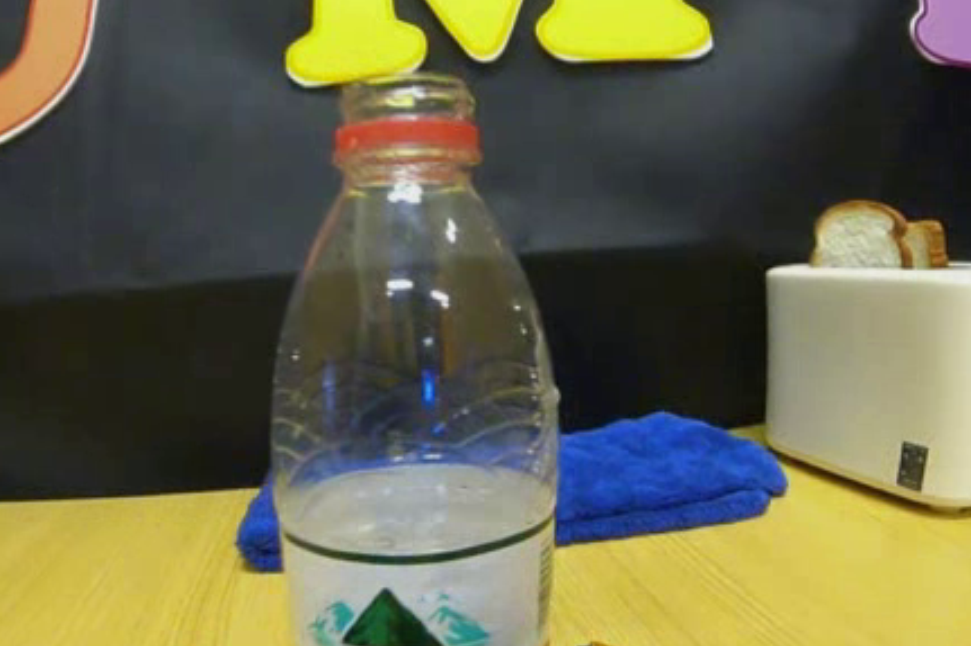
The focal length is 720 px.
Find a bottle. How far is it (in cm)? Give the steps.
Location: (417, 431)
Edges: (273, 473), (554, 482)
Size in pixels = sqrt((554 - 273)^2 + (482 - 473)^2) = 281 px
Real size ≈ 5.4 cm
Depth = focal length * real size / size in pixels = 720 * 5.4 / 281 = 13.8 cm
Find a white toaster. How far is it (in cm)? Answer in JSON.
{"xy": [909, 401], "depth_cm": 32.8}
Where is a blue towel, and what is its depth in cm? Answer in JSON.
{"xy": [656, 469], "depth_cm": 39.9}
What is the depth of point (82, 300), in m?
0.51
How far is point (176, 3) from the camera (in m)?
0.50
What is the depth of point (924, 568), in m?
0.27
